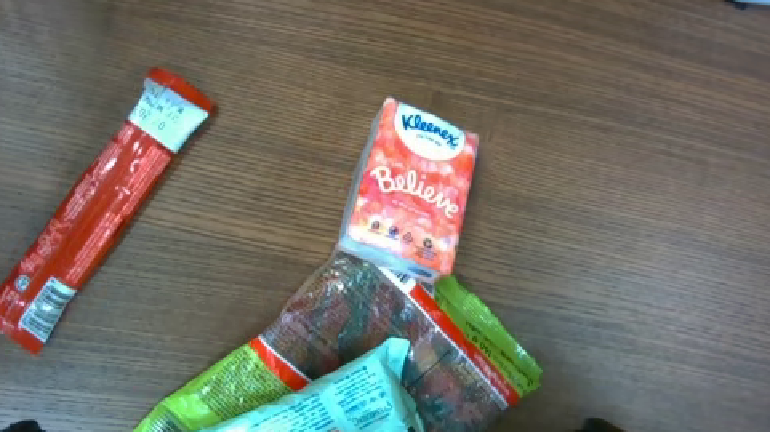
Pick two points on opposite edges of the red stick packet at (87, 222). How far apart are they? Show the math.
Real size ~ 15.2 cm
Opposite edges: (7, 335), (187, 82)
Apparent size = sqrt((187 - 7)**2 + (335 - 82)**2) = 310 px
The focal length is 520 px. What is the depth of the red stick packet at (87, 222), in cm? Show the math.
Distance = focal length * real size / apparent size = 520 * 15.2 / 310 = 25.5 cm
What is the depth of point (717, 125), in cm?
29.2
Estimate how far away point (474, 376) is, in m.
0.265
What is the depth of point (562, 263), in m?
0.290
